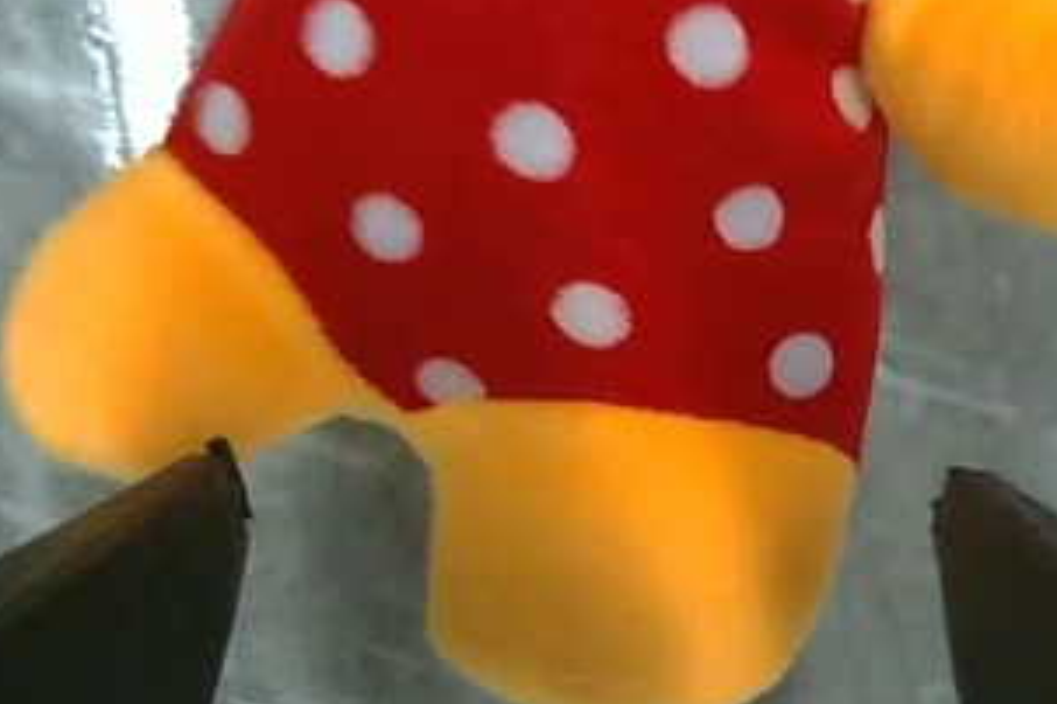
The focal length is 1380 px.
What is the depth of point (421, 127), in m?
0.14
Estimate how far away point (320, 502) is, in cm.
20.7
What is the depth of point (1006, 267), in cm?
21.1
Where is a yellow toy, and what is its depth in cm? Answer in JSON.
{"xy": [519, 173], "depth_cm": 13.9}
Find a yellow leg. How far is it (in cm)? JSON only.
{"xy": [628, 558], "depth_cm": 14.7}
